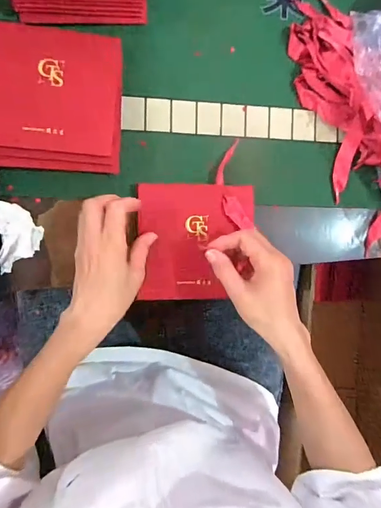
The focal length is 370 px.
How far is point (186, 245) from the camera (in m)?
0.43
